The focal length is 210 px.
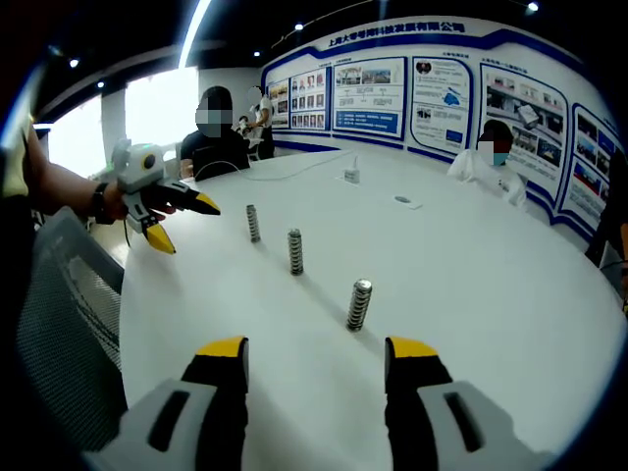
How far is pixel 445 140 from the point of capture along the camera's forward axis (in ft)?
5.29

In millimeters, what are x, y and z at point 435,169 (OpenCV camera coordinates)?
(1263, -782, 1866)

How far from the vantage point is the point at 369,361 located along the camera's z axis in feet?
0.50

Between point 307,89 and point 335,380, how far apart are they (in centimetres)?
379.3

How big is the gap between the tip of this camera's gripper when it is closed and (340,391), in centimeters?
5.8

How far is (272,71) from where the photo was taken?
10.746ft

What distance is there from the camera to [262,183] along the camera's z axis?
1.855 feet

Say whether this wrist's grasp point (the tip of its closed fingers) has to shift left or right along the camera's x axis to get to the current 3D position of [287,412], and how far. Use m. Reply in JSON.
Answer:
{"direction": "left", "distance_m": 0.027}

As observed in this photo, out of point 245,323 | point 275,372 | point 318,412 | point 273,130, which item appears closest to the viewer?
point 318,412

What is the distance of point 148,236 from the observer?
7.48 inches

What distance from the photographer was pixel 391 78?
1.71m

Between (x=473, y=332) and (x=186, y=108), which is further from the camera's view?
(x=186, y=108)

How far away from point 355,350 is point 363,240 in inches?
7.34

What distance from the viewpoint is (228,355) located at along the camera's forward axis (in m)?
0.08

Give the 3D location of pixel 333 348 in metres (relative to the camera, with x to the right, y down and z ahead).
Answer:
(0.014, 0.095, 0.166)

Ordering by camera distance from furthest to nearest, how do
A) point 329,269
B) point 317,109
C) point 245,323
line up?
point 317,109 → point 329,269 → point 245,323

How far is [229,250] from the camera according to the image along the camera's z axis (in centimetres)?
28.9

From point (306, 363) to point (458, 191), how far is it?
0.76 meters

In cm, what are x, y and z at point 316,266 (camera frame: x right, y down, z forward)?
(-0.1, 3.1, 26.5)

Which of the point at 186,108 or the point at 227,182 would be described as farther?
the point at 186,108

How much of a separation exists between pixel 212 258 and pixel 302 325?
0.561 feet

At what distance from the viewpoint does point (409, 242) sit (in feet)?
1.04

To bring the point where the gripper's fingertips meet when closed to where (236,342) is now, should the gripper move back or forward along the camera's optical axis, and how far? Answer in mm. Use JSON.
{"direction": "back", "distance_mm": 31}

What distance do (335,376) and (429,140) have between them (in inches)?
91.26

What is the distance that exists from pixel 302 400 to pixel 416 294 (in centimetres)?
17.1

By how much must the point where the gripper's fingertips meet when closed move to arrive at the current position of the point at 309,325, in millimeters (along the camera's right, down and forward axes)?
(-12, 19, 63)

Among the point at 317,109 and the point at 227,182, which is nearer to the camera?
the point at 227,182
